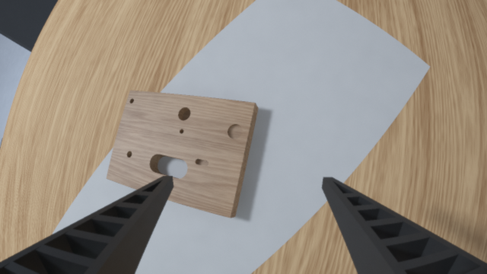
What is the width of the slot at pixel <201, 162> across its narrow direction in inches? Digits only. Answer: 0.2
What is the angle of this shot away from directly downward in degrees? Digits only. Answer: 19
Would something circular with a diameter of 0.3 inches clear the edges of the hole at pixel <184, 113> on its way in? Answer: yes
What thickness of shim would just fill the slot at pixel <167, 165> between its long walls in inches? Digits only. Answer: 0.7
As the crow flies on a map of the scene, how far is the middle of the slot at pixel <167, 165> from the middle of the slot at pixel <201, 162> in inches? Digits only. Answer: 1.4
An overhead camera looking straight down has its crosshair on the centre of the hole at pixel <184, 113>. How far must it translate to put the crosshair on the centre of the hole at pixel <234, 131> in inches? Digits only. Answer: 2.2
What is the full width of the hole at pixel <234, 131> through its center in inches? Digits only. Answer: 0.5
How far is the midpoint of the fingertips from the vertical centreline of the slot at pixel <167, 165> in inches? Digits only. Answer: 4.0
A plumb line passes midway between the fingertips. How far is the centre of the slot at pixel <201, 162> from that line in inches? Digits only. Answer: 2.7
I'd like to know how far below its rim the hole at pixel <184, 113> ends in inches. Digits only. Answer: 0.4
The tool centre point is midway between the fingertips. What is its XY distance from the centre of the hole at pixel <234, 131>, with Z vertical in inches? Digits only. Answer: 2.4
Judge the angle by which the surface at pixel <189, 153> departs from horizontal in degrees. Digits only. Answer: 0
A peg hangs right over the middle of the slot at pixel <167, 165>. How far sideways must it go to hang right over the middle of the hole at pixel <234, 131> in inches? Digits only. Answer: 2.9
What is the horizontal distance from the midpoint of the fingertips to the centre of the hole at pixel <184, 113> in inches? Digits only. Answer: 4.4
